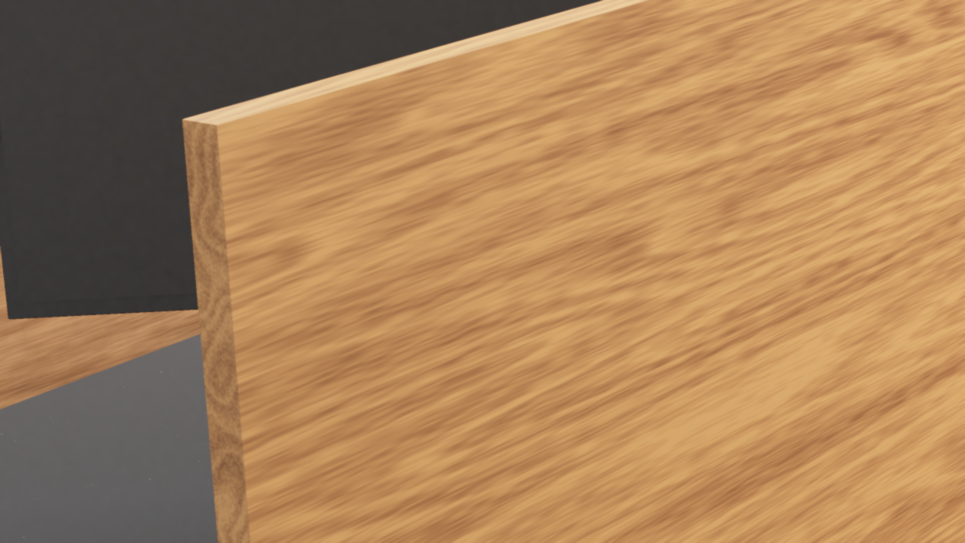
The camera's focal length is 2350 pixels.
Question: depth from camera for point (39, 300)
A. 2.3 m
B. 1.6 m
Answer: B.

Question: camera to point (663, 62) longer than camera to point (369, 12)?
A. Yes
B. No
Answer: B.

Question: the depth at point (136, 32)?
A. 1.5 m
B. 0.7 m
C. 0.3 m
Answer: A.

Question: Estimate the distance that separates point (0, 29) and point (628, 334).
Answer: 0.5 m

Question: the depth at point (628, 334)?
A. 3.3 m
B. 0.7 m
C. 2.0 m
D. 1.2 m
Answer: D.

